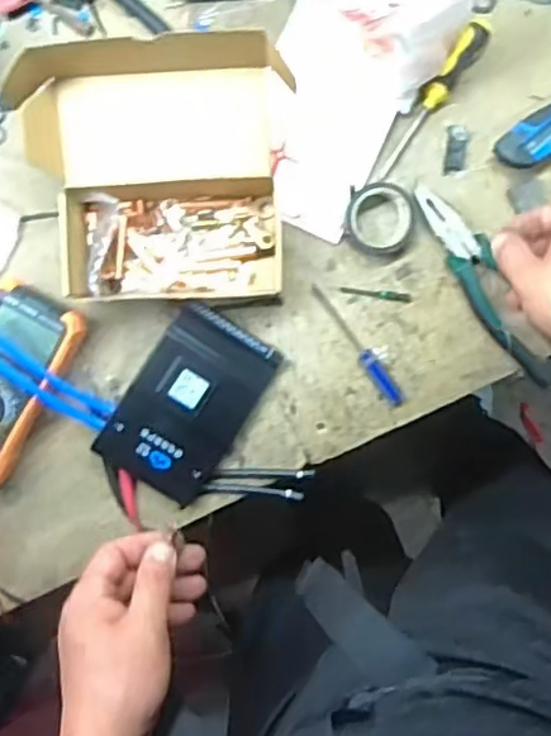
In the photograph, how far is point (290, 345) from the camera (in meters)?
0.669

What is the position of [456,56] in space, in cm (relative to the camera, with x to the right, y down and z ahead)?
(15.8, -27.2, 61.8)

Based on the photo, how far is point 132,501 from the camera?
687 millimetres

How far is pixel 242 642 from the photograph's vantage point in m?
1.374

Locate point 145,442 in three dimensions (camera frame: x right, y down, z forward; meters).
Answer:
(-0.114, 0.064, 0.657)

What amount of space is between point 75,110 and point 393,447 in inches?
36.30

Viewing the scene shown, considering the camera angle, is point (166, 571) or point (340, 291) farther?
point (340, 291)

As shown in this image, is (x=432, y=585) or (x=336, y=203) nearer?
(x=432, y=585)

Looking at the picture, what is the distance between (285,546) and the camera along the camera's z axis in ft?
4.606

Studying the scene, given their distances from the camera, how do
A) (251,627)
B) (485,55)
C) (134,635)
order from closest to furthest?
(134,635) < (485,55) < (251,627)

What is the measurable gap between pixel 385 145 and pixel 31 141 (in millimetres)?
299

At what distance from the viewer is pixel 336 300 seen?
26.00 inches

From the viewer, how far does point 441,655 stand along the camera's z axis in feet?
1.427

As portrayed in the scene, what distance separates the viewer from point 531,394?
4.480ft

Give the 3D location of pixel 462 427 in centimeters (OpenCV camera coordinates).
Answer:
(32.7, 10.1, 130.1)

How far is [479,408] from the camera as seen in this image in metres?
1.280

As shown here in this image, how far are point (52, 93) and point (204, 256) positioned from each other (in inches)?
7.31

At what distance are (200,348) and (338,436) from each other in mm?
148

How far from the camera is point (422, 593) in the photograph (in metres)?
0.515

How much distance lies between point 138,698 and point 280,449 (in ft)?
0.849

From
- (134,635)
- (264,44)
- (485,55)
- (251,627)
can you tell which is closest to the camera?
(134,635)

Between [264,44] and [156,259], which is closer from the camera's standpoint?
[264,44]

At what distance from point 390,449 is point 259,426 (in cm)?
71.9
